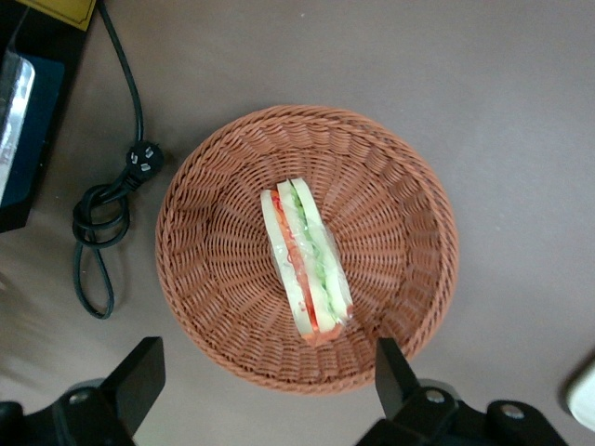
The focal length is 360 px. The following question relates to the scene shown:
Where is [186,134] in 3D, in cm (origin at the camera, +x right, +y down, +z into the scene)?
(-12.2, -10.0, 38.5)

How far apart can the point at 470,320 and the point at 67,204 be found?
1.580 ft

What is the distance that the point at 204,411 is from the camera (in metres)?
0.469

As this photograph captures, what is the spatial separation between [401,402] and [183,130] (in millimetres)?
351

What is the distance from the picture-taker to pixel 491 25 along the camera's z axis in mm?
334

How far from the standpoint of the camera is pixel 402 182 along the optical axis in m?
0.339

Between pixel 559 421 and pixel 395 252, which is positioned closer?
pixel 395 252

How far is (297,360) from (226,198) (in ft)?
0.643

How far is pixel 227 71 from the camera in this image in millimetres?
366

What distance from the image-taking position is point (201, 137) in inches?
15.13

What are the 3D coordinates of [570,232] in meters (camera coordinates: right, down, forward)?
(0.280, 0.005, 0.371)

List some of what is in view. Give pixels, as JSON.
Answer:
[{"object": "tray", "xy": [585, 399]}]

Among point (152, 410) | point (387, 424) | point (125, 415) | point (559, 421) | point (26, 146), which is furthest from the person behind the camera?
point (152, 410)

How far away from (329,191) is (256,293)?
0.466ft

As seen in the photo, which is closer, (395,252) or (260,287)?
(395,252)

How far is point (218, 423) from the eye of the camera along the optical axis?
47.1 cm

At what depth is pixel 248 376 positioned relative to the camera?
0.383m

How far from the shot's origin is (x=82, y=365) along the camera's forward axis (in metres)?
0.470
